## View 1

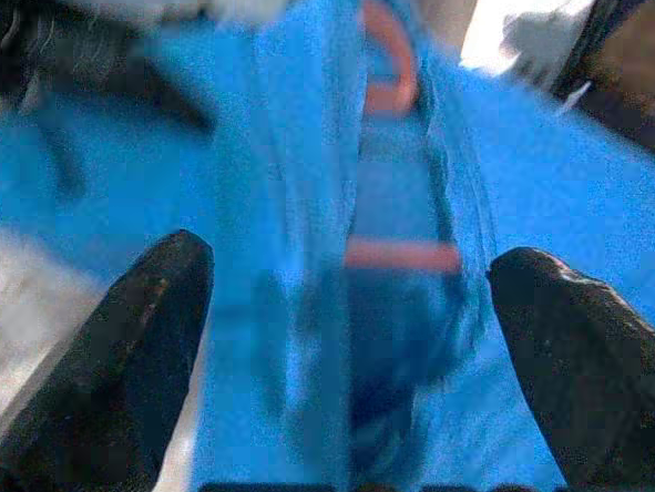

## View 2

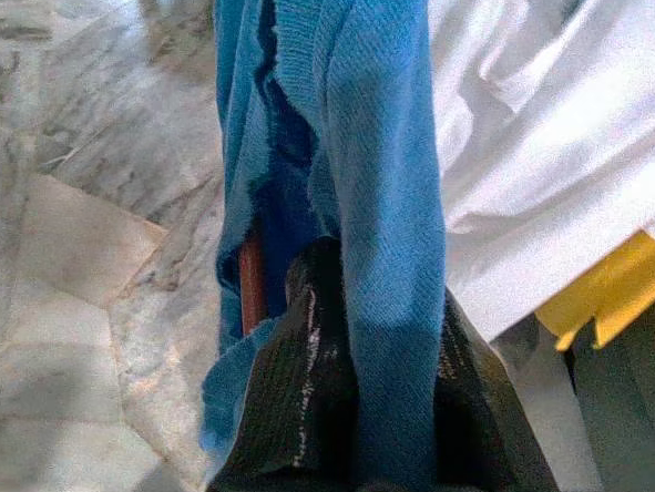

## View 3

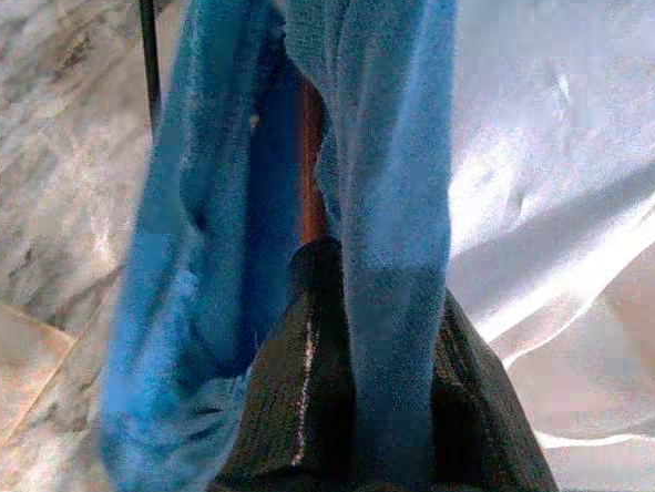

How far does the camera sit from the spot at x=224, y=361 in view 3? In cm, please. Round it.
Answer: 13 centimetres.
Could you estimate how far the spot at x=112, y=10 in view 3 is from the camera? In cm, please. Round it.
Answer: 102 centimetres.
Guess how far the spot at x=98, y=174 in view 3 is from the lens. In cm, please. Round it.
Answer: 83 centimetres.
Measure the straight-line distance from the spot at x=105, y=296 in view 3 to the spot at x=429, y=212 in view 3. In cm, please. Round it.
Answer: 78 centimetres.
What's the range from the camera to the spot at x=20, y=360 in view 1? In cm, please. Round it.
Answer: 87 centimetres.
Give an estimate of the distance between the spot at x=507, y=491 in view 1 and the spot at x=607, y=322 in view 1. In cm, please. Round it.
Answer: 3 centimetres.
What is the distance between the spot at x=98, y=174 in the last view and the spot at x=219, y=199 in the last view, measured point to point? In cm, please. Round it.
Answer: 81 centimetres.
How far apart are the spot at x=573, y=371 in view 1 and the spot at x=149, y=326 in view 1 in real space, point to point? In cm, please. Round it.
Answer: 7 centimetres.
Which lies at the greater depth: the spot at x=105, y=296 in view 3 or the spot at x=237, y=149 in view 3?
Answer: The spot at x=105, y=296 in view 3.
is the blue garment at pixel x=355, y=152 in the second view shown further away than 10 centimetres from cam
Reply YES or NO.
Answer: NO.
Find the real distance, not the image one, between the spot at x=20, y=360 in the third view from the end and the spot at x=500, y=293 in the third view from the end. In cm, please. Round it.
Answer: 102 centimetres.
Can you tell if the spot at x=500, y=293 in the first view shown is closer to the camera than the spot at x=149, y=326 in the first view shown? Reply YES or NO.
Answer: NO.
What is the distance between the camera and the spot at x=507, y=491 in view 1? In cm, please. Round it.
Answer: 6 centimetres.
